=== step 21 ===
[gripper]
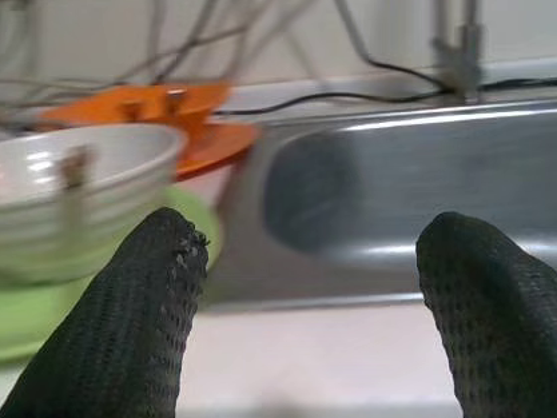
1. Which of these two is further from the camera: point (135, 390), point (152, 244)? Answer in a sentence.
Of point (135, 390) and point (152, 244), the one with the larger depth is point (152, 244).
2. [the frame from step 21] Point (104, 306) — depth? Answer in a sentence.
Point (104, 306) has a depth from the camera of 6.9 cm.
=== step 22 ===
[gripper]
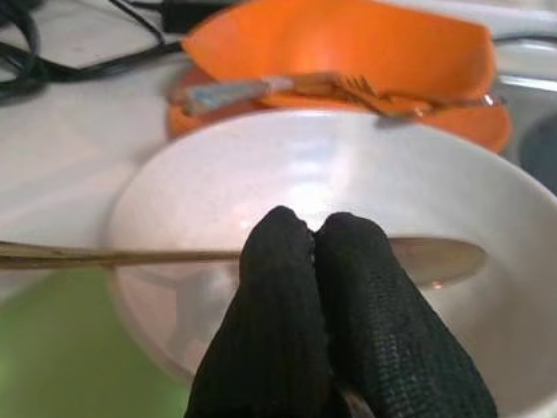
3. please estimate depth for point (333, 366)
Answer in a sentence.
The range from the camera to point (333, 366) is 6.7 cm.
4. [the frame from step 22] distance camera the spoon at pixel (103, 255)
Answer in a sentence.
The depth of the spoon at pixel (103, 255) is 17.8 cm.
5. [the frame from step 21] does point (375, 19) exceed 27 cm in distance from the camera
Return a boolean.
true
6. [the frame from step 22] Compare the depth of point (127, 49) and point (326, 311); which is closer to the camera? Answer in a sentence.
Depth-wise, of point (127, 49) and point (326, 311), the nearer is point (326, 311).
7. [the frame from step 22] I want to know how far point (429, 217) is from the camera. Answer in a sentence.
The depth of point (429, 217) is 23.2 cm.
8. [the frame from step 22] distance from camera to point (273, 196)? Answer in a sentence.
The estimated depth of point (273, 196) from the camera is 23.7 cm.
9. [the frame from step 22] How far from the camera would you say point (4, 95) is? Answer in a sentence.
Point (4, 95) appears at a camera distance of 38.0 cm.
